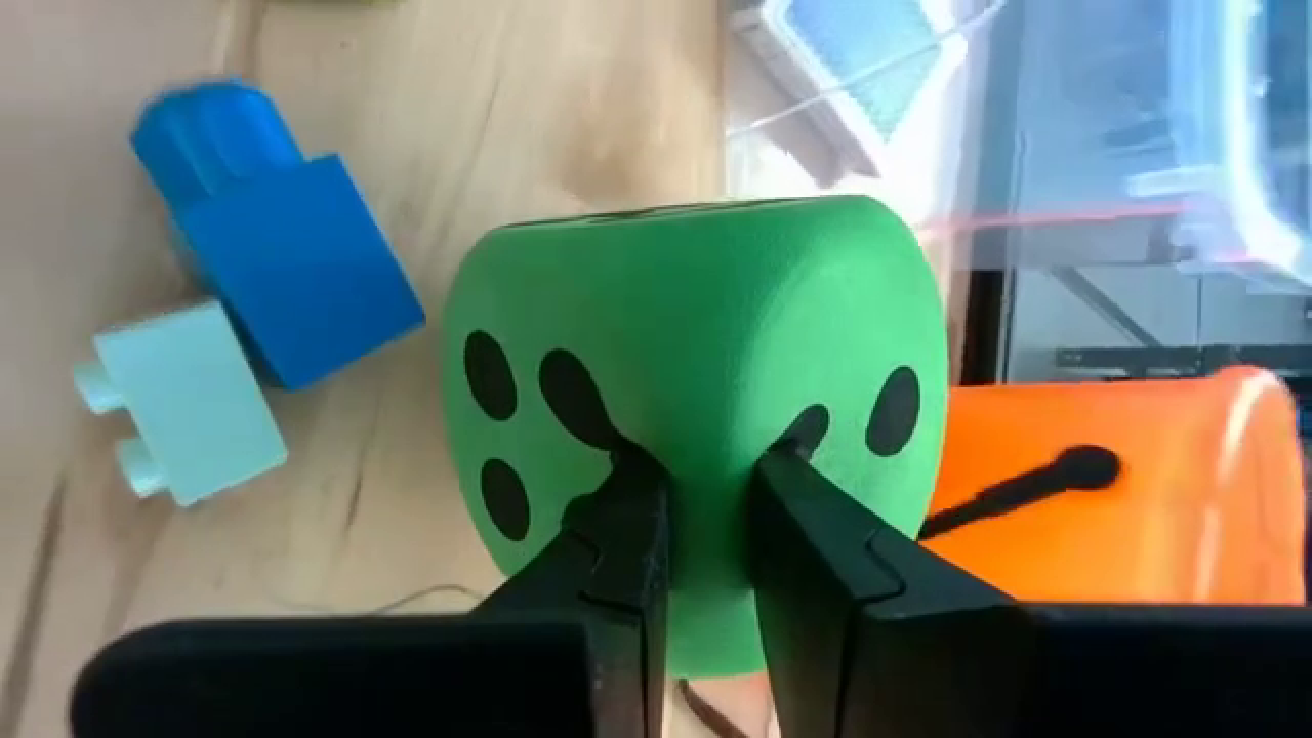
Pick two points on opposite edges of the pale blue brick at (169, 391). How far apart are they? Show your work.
Actual size ≈ 3.2 cm
Edge pixels: (138, 322), (216, 492)
Size in pixels = √((216 − 138)² + (492 − 322)²) = 187 px
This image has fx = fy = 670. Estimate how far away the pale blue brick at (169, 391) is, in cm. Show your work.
Depth = focal length × actual size ÷ size in pixels = 670 × 3.2 ÷ 187 = 11.5 cm
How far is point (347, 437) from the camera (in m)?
0.165
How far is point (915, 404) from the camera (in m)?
0.127
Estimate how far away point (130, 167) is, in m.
0.137
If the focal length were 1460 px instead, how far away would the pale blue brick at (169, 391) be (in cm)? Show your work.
Depth = focal length × actual size ÷ size in pixels = 1460 × 3.2 ÷ 187 = 25.0 cm
